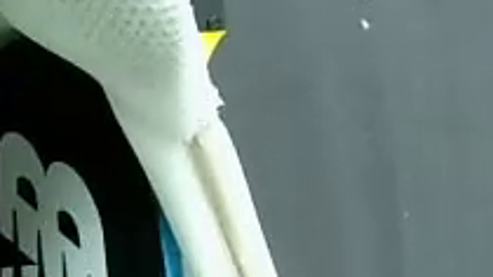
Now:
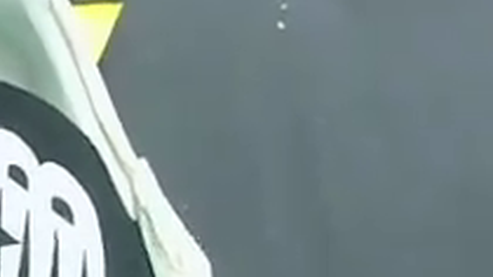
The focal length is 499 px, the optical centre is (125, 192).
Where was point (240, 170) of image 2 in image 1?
[316, 217]
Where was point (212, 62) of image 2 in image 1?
[284, 70]
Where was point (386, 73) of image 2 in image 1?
[458, 81]
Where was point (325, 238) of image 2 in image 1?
out of view
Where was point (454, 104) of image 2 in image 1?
out of view
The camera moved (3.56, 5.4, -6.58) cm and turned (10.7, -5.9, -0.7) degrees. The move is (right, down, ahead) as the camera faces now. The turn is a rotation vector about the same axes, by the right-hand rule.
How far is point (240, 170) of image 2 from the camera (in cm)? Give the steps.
Same point in image 1: (316, 217)
Lens distortion: too large to triangulate
Depth: about 23.3 cm
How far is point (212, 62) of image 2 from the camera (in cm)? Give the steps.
Same point in image 1: (284, 70)
Lens distortion: too large to triangulate
Depth: about 24.4 cm
